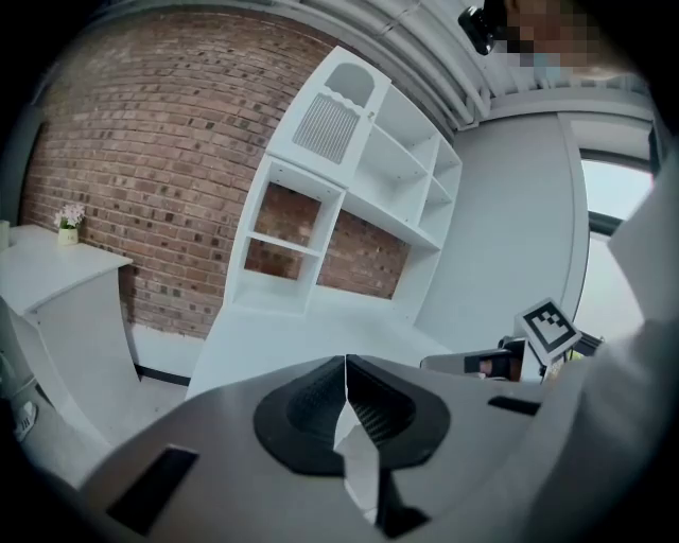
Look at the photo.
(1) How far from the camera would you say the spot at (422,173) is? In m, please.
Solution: 0.680 metres
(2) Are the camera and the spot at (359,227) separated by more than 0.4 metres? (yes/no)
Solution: yes
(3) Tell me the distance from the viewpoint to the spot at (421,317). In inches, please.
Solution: 46.3 inches
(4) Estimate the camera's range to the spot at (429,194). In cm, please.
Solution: 84.3 centimetres
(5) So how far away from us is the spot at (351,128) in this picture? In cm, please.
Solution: 45.8 centimetres
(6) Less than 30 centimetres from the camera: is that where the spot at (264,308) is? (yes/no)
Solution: no
